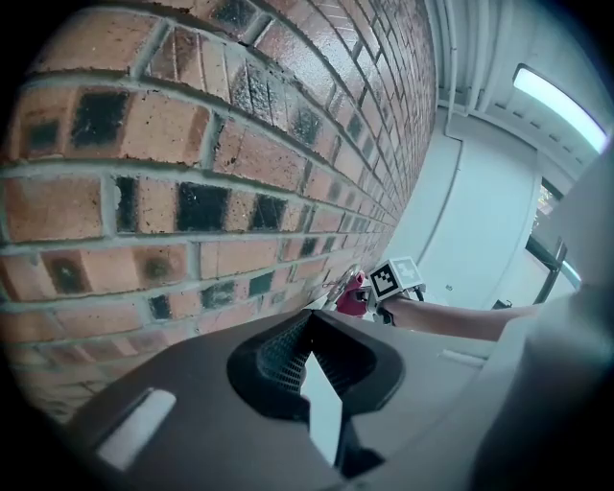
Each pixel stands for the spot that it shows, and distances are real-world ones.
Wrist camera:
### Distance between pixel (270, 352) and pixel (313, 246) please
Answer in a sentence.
In the real scene, pixel (270, 352) and pixel (313, 246) are separated by 23.8 cm, point to point.

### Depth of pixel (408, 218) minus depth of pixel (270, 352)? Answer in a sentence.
Measured from the camera, pixel (408, 218) sits behind pixel (270, 352) by 127.1 cm.

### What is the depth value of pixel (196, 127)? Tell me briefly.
Along the camera's viewing axis, pixel (196, 127) is 7.6 cm out.

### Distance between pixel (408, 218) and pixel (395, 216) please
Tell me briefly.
The straight-line distance between pixel (408, 218) and pixel (395, 216) is 50.3 cm.

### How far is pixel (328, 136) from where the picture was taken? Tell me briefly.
Pixel (328, 136) appears at a camera distance of 17.7 cm.

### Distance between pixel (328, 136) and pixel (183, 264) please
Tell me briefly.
As the crow flies, pixel (328, 136) to pixel (183, 264) is 23.9 cm.

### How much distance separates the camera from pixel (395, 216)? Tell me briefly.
The scene depth at pixel (395, 216) is 100.5 cm.

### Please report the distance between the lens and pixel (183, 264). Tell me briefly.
The scene depth at pixel (183, 264) is 12.0 cm.

